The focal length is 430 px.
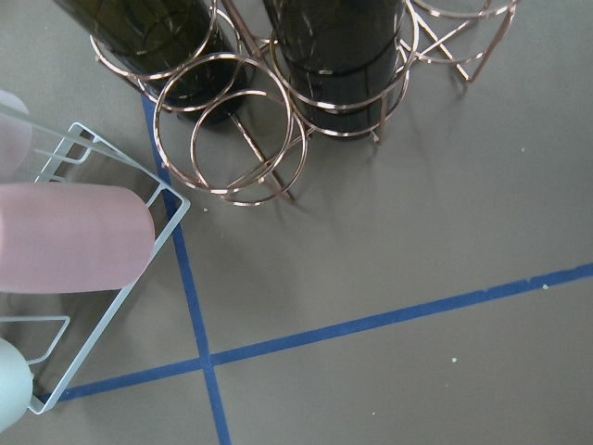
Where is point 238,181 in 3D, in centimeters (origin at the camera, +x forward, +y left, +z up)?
(36.8, 5.0, 3.7)

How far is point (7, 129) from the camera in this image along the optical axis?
0.994 feet

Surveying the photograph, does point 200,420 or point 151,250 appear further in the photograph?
point 200,420

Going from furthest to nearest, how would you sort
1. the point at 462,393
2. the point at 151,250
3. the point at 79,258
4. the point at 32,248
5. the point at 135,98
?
1. the point at 135,98
2. the point at 462,393
3. the point at 151,250
4. the point at 79,258
5. the point at 32,248

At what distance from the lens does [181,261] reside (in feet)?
1.227

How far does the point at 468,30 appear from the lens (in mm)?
356

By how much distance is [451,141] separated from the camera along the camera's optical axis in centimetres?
34.9

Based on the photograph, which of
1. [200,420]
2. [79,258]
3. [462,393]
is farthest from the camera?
[200,420]

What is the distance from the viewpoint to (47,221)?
9.54 inches

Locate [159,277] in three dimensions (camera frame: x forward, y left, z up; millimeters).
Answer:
(376, 119, -46)

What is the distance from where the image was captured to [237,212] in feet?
1.215

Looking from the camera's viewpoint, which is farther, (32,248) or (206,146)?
(206,146)

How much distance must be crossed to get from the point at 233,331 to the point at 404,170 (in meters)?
0.195

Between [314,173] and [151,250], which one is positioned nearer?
[151,250]

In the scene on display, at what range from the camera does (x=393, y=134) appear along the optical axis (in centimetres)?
35.7

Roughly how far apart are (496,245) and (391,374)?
0.428 feet

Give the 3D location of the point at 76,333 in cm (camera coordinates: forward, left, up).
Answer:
(38.2, 19.6, -9.6)

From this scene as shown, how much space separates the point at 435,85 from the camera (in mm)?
355

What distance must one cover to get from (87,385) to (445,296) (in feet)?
1.031

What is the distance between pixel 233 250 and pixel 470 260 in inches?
7.57

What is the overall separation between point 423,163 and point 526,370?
0.581 ft

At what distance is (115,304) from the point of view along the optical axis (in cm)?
37.2

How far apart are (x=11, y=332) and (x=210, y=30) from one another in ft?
1.059
